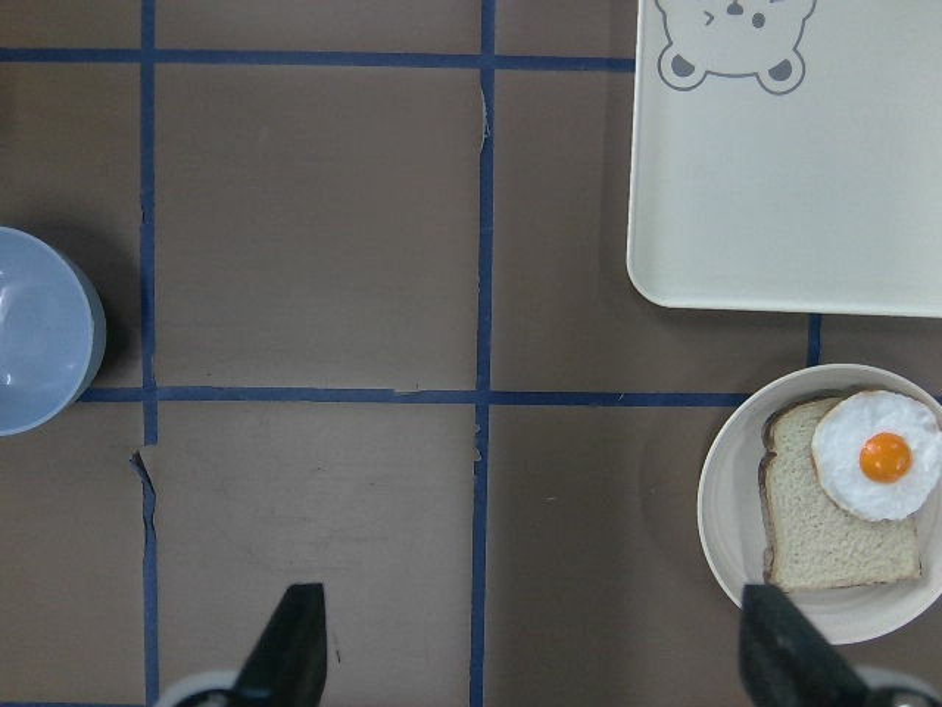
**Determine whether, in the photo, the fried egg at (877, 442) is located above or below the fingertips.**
above

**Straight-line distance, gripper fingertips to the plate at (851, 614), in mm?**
436

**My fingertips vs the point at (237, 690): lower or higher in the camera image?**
higher

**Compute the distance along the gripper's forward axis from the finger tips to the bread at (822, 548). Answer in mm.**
311

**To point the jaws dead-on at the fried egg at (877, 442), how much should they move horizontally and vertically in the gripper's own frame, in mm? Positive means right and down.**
(263, 37)

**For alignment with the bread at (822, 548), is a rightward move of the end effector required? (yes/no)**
yes

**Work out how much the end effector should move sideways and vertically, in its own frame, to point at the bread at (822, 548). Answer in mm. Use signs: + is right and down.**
(229, 114)

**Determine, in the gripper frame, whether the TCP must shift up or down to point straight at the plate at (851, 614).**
down

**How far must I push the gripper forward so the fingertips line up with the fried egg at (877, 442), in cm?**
30.9

